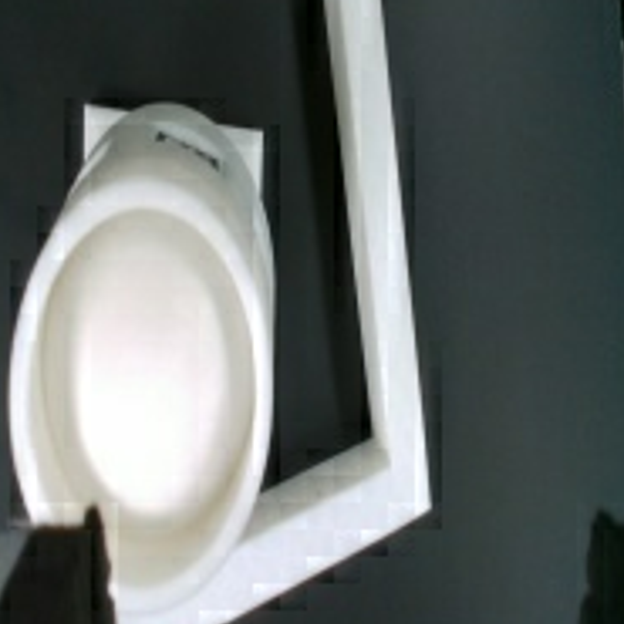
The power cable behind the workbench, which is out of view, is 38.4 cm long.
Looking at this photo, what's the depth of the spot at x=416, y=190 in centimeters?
30.4 cm or so.
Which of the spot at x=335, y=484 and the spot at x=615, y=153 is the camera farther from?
The spot at x=615, y=153 is the farther one.
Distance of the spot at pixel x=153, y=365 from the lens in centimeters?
14.9 cm from the camera.
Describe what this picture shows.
A white, cup-like object with an oval-looking opening sits beside an angled white bar on a plain surface, with dark gripper tips at the bottom corners.
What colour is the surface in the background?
Dark grey
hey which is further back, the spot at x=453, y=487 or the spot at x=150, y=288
The spot at x=453, y=487 is deeper.
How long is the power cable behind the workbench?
The power cable is 38.4 cm long.
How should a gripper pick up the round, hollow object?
Grip it gently by its rim or sides so that it doesn't tip or get squashed.
